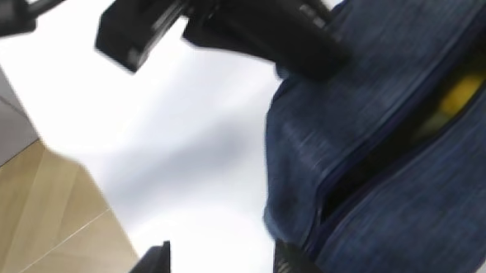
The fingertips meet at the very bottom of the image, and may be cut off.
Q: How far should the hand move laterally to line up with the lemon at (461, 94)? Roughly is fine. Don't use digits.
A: Ten centimetres to the right.
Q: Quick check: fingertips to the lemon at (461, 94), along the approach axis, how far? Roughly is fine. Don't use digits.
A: Six centimetres.
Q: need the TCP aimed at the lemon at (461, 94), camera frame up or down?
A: Up.
